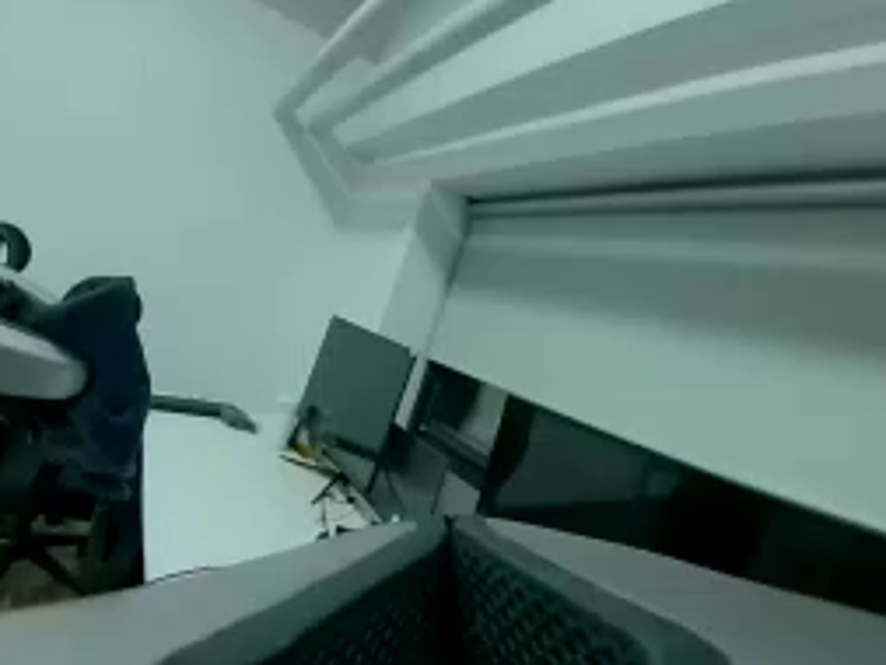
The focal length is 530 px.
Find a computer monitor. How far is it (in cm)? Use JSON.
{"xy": [362, 372], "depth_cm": 143.3}
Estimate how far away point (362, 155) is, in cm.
249.8
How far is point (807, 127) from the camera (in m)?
0.812
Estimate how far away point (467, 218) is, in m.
2.002
